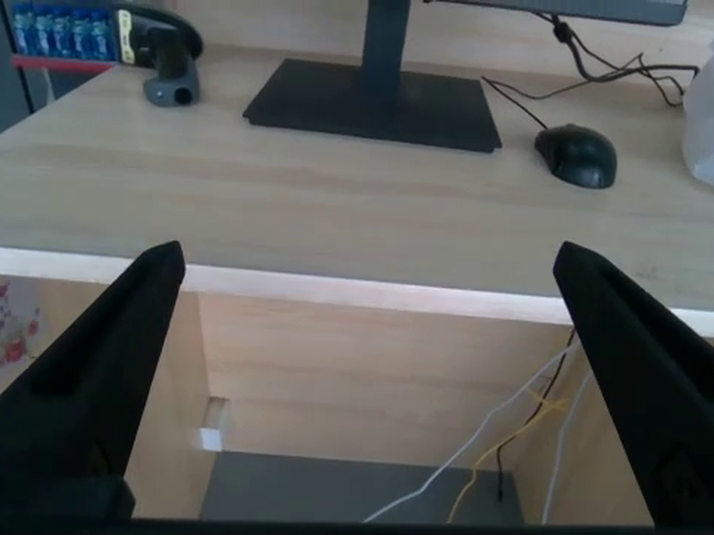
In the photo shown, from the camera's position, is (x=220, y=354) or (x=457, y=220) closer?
(x=457, y=220)

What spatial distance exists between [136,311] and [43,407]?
28 millimetres

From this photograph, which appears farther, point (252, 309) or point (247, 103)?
point (252, 309)

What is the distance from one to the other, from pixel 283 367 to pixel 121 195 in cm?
73.7

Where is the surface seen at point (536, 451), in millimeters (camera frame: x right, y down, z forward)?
(393, 404, 1070)

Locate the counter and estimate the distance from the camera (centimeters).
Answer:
(308, 193), 33.6 centimeters

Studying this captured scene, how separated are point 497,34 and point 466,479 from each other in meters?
0.968

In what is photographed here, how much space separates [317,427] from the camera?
44.37 inches

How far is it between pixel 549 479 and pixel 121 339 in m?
1.112

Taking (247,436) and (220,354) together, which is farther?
(247,436)

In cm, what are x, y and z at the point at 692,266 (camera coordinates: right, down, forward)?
(21.1, 0.0, 31.2)

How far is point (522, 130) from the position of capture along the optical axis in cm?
49.0

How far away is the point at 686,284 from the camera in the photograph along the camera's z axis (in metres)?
0.295

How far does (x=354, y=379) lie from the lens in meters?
1.022

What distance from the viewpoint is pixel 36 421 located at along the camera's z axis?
0.071 m

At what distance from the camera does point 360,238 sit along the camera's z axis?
29.6 cm

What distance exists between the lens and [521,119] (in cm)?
51.4

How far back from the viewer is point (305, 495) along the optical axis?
1.124 m
